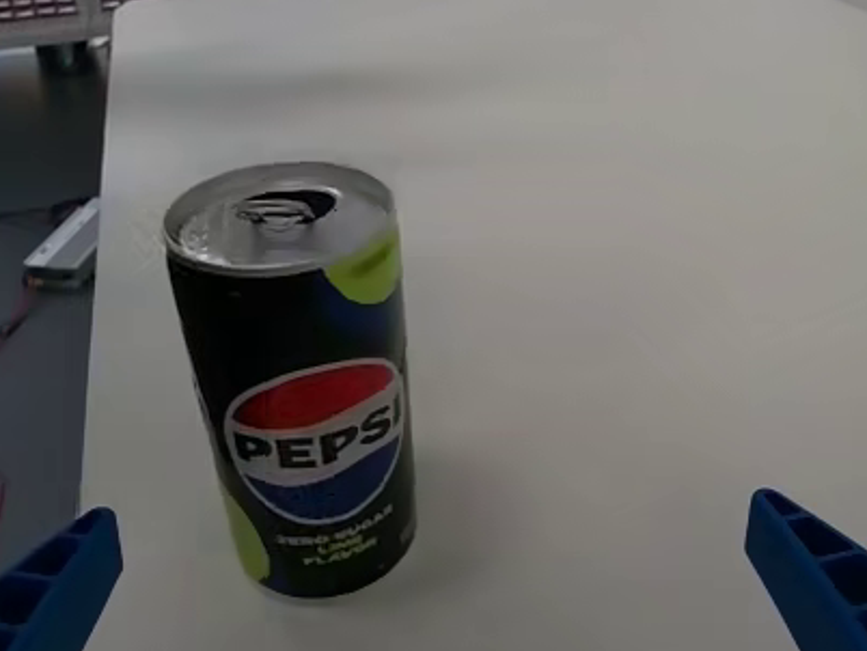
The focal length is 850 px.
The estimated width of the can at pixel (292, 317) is 4.7 centimetres.
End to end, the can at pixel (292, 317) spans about 10.9 centimetres.
